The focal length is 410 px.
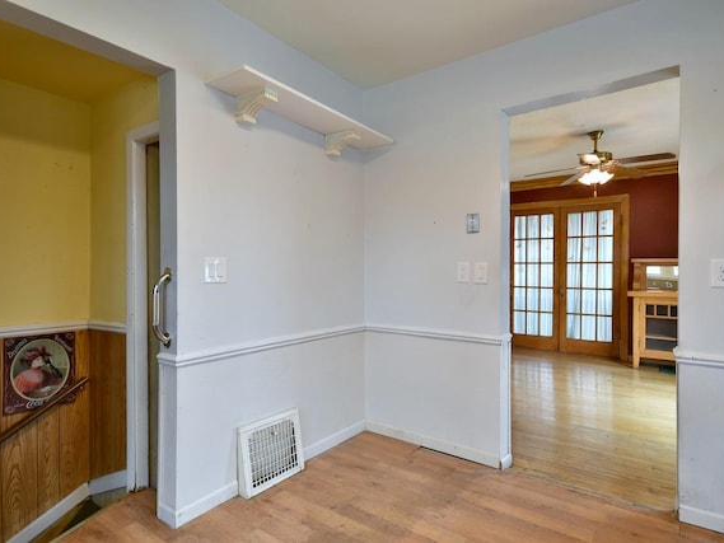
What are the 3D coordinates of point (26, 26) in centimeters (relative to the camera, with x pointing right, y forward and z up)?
(-124, 155, 91)

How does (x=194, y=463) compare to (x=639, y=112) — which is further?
(x=639, y=112)

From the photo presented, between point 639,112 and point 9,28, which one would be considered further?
point 639,112

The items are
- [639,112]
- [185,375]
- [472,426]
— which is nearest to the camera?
[185,375]

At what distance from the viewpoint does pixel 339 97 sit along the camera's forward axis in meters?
2.81

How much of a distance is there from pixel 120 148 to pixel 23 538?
2.48 metres

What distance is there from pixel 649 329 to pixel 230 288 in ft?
16.7

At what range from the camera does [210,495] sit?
2.03m

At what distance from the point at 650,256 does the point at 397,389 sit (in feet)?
14.2

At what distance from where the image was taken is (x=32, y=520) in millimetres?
2604

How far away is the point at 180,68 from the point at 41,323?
1.92 m

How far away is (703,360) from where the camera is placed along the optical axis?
182 centimetres

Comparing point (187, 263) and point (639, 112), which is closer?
point (187, 263)

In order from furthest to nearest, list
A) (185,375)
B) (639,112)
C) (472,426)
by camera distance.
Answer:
(639,112) → (472,426) → (185,375)

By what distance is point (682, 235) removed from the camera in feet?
6.19

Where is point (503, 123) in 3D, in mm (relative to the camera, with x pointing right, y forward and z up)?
(842, 2420, 878)

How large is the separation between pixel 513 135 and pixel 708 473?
3109mm

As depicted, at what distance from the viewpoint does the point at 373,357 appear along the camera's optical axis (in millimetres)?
2977

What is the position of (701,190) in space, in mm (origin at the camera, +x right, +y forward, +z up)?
(1554, 1834, 372)

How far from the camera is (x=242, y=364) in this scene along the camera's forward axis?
86.4 inches

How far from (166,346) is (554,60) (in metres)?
2.50

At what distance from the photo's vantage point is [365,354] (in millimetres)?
3008

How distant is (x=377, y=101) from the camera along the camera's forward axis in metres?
2.96
